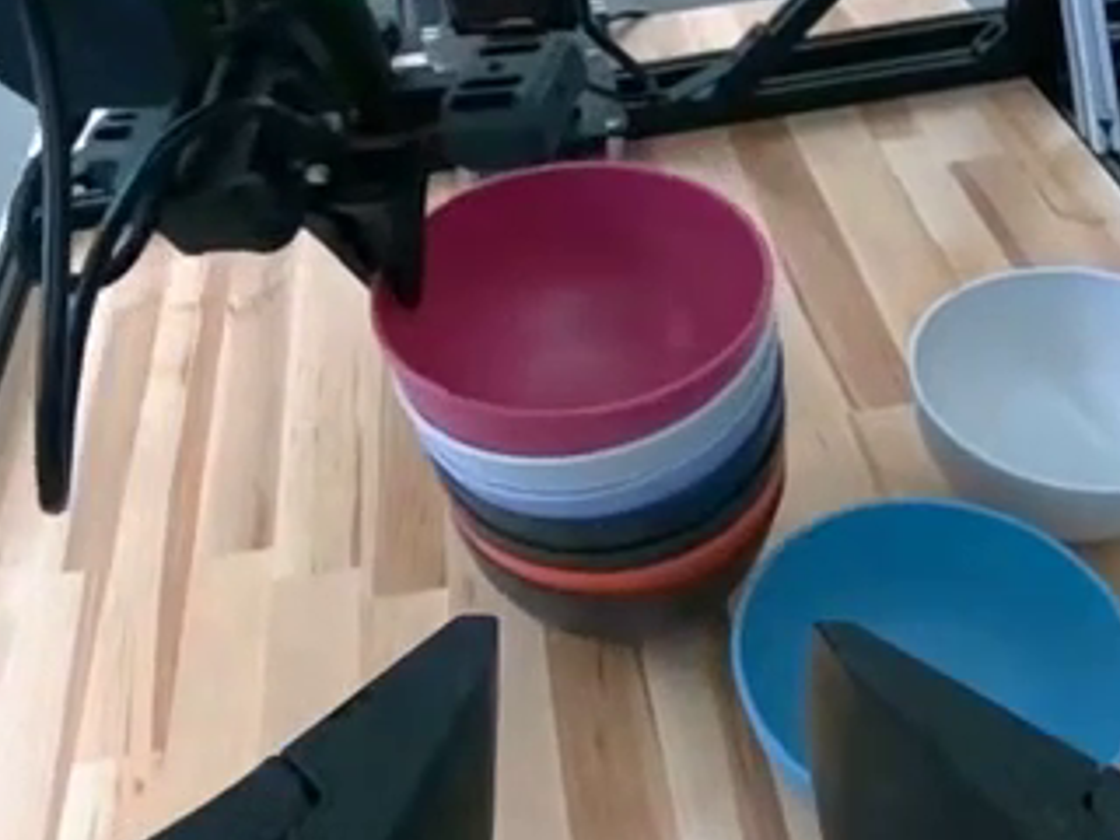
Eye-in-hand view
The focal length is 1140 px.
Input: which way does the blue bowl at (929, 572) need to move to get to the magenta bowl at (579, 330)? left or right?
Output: Left.
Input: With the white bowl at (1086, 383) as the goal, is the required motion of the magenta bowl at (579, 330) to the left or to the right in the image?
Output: Right.
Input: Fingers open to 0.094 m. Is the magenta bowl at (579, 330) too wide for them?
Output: Yes.
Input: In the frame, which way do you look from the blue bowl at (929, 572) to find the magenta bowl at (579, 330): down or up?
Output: Up.
